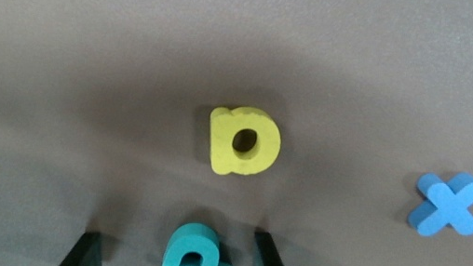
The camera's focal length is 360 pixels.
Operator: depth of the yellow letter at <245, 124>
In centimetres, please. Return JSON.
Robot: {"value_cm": 12.7}
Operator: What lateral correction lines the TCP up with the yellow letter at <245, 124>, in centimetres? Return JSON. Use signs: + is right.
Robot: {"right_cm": 2.7}
